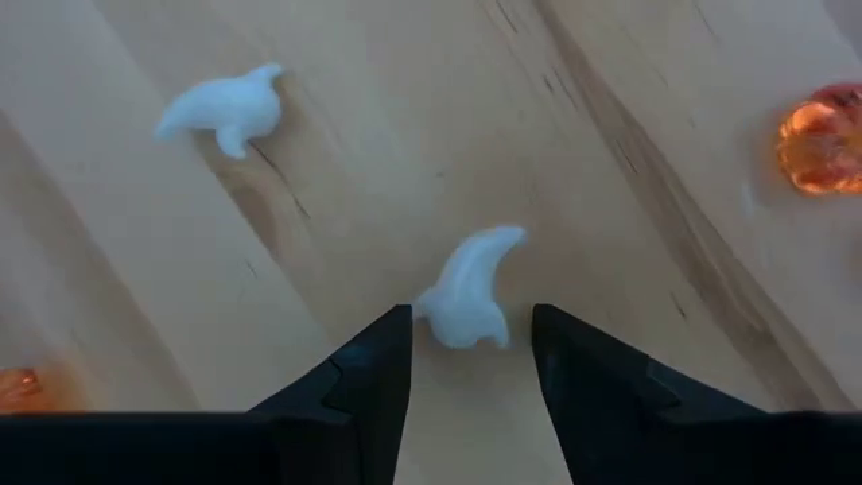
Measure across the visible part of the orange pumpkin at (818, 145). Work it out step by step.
Physical span: about 2.1 cm
Edge pixels: (818, 90), (818, 194)
Span in pixels = 194 - 90 = 104 px
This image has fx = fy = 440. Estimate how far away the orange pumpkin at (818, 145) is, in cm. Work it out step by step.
Distance from the camera = focal length * physical span / span in pixels = 440 * 2.1 / 104 = 8.9 cm
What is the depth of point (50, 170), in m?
0.113
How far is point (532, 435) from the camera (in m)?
0.105
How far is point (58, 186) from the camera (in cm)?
11.3
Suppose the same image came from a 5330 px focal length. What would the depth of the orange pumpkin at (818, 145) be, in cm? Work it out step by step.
Distance from the camera = focal length * physical span / span in pixels = 5330 * 2.1 / 104 = 107.6 cm
